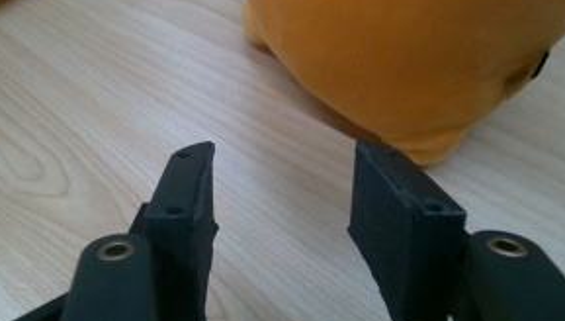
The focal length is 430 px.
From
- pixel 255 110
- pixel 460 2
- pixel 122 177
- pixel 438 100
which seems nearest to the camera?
pixel 460 2

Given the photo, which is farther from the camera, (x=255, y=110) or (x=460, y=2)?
(x=255, y=110)

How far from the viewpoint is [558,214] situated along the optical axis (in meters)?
0.172

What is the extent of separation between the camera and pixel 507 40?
12.3cm

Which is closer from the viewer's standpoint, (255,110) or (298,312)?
(298,312)

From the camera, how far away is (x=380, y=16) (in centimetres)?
12.5

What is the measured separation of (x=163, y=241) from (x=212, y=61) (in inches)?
5.58

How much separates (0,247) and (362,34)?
144 millimetres

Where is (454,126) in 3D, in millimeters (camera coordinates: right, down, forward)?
(60, -12, 154)

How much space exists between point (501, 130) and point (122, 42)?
0.180 m

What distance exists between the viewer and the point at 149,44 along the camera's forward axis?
0.664ft

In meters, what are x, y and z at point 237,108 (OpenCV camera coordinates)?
(-0.020, -0.023, 0.186)

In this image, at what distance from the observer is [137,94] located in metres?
0.186

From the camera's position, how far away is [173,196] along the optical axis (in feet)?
0.255

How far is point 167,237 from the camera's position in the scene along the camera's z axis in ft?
0.237

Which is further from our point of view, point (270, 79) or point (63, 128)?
point (270, 79)

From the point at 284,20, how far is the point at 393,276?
9.8cm

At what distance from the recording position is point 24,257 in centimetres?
14.4

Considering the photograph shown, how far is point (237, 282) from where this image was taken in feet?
0.484

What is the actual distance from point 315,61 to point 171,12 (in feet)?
0.345

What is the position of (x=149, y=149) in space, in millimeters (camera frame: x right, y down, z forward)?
(-55, -4, 171)

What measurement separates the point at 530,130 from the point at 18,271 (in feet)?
0.697

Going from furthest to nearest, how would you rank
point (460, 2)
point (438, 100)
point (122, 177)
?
point (122, 177)
point (438, 100)
point (460, 2)
